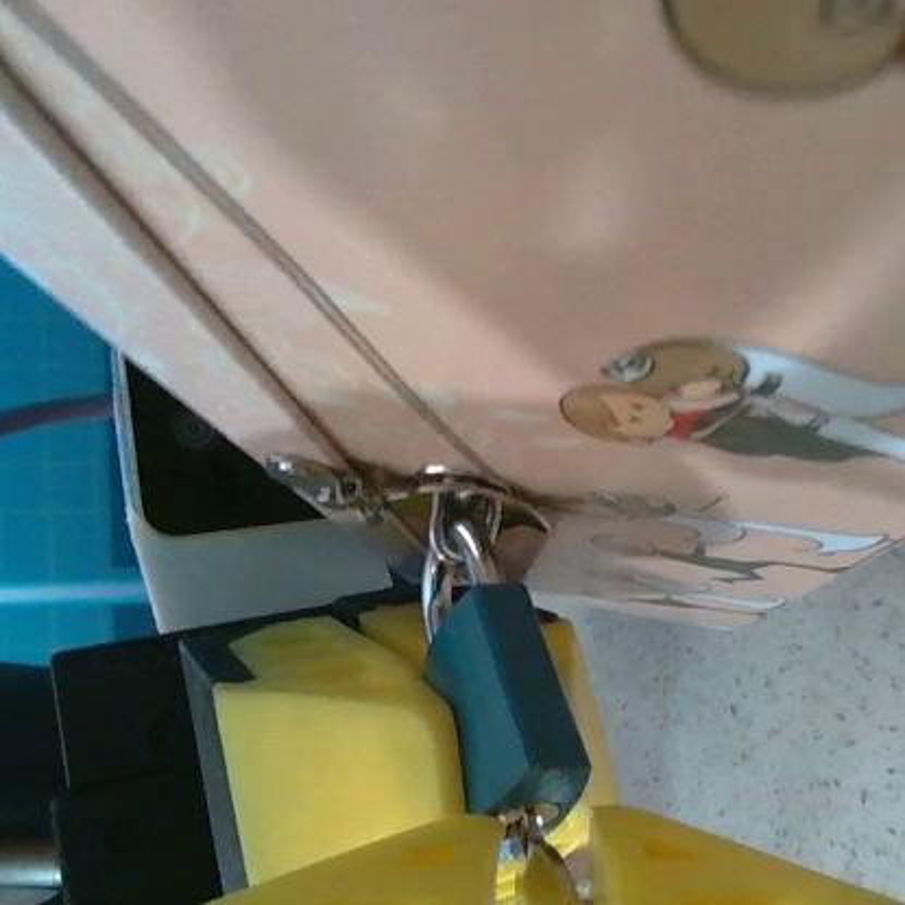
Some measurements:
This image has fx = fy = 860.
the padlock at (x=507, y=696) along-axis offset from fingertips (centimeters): 0.6
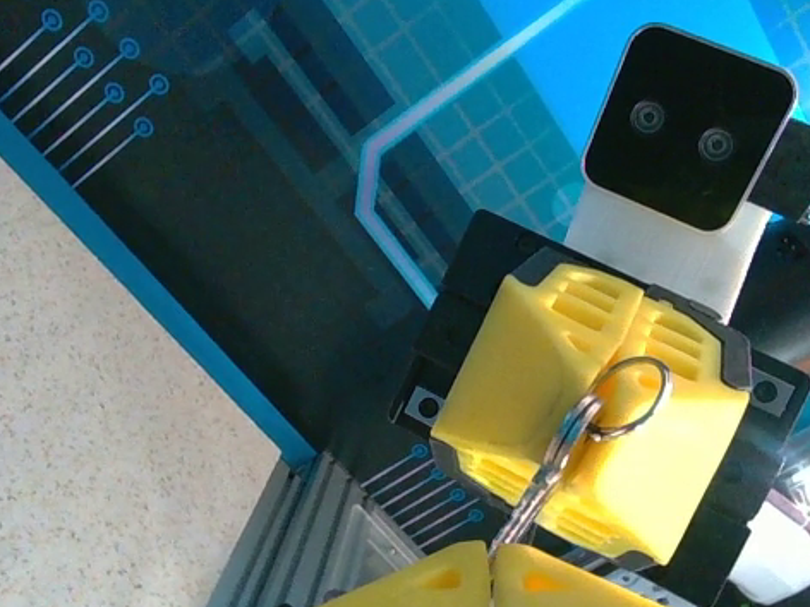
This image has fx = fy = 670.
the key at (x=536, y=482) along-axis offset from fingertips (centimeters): 1.1
